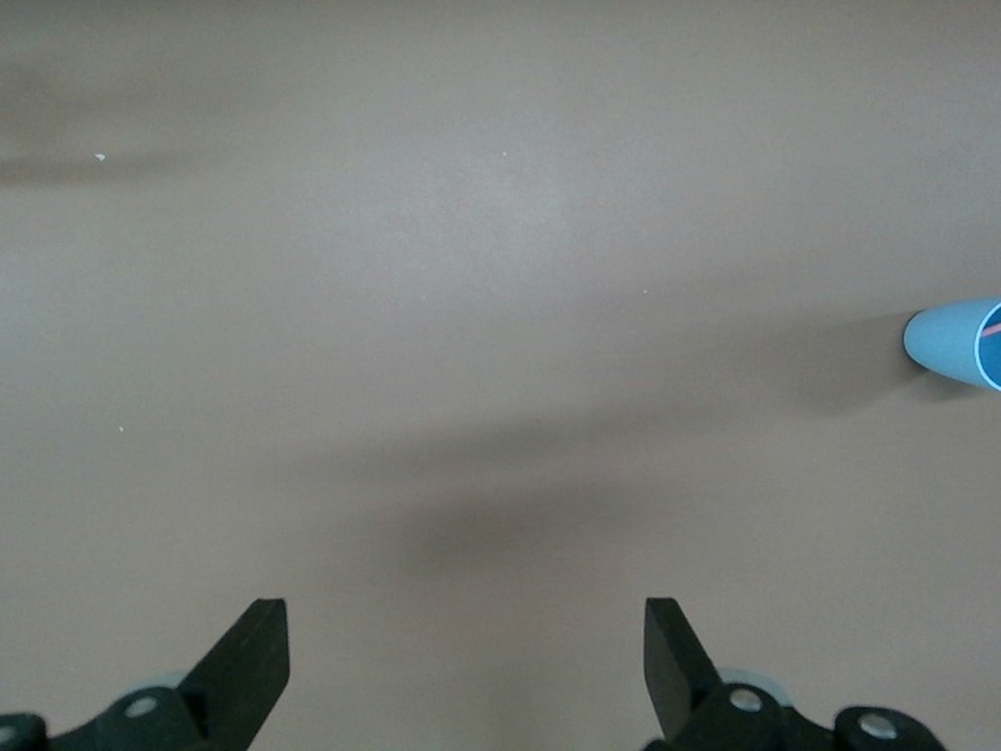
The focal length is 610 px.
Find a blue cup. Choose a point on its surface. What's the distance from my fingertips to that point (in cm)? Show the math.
Where the fingertips would meet: at (467, 611), depth ≈ 16.4 cm
Blue cup: at (954, 341), depth ≈ 50.3 cm
Forward = object depth - fingertip depth = 50.3 - 16.4 = 33.9 cm
Right of the fingertips ≈ 38.7 cm
Down from the fingertips ≈ -9.6 cm
Total distance = √(forward² + right² + down²) = √(33.9² + 38.7² + (-9.6)²) = 52.3 cm
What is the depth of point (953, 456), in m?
0.591
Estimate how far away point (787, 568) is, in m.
0.608
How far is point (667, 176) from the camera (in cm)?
54.8
